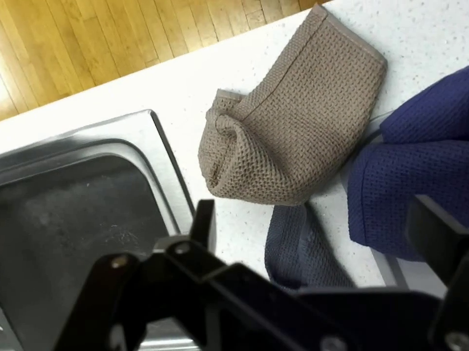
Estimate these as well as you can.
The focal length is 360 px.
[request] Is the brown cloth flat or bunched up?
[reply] It is partly bunched up, with one end twisted and crumpled.
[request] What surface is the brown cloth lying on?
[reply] a white speckled countertop
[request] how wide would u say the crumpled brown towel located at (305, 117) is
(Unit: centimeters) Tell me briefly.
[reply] Roughly 11.8 cm.
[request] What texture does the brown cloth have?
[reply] waffle-like weave
